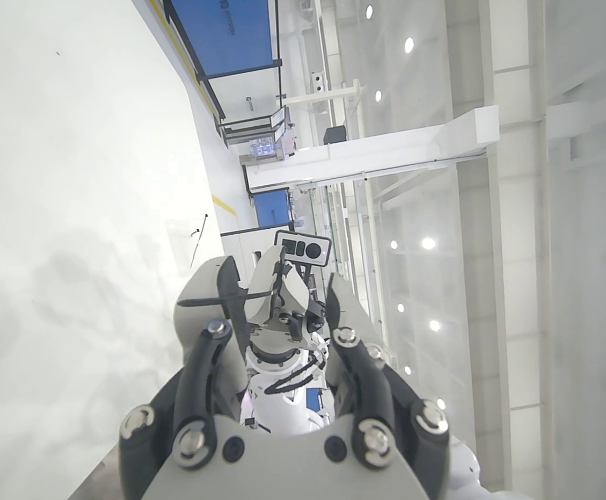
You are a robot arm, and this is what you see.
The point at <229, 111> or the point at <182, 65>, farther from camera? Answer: point at <229, 111>
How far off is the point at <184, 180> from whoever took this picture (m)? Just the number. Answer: 0.46
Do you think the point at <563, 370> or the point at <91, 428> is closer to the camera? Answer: point at <91, 428>
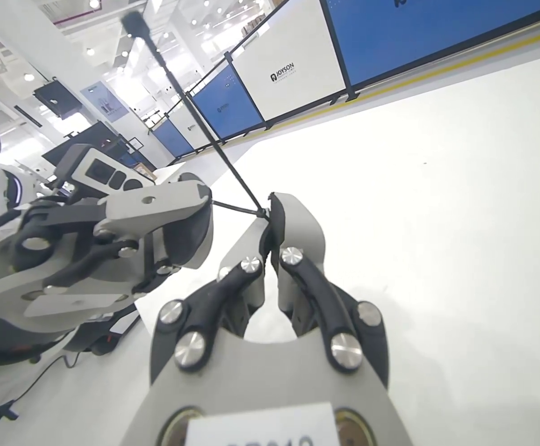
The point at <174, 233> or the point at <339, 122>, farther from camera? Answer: point at <339, 122>
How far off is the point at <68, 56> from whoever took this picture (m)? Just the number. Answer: 2.70
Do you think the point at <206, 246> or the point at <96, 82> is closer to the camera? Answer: point at <206, 246>
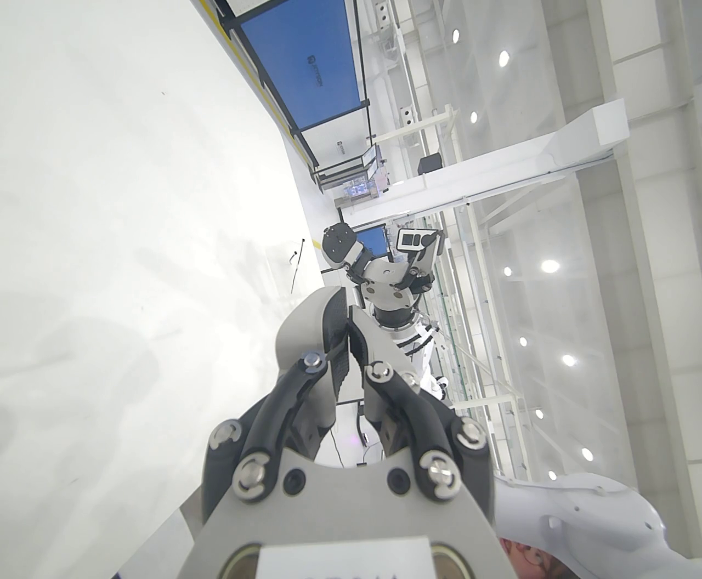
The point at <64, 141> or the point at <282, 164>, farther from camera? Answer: point at <282, 164>
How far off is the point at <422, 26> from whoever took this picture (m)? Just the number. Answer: 3.90
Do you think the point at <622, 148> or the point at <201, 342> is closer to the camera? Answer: point at <201, 342>
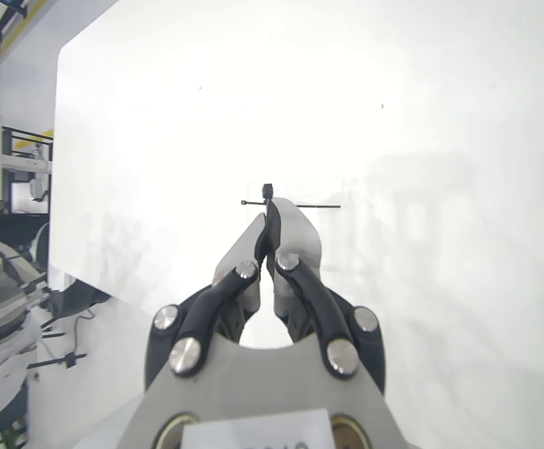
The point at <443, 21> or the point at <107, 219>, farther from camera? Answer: point at <107, 219>
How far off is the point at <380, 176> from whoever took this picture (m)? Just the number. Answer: 0.17
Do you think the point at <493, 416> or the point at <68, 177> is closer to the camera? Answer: point at <493, 416>
